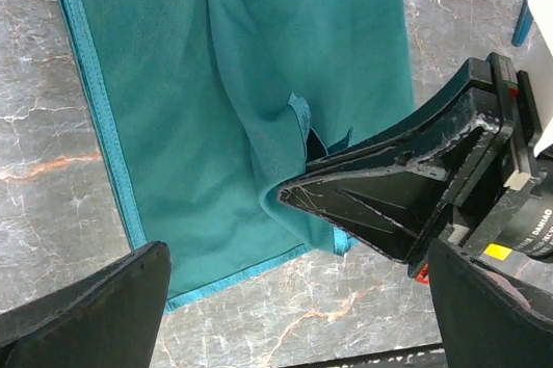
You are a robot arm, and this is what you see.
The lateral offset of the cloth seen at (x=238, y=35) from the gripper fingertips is 0.038 metres to the left.
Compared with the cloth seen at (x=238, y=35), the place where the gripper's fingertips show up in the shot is lower.
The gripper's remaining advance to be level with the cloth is 0.180 metres.
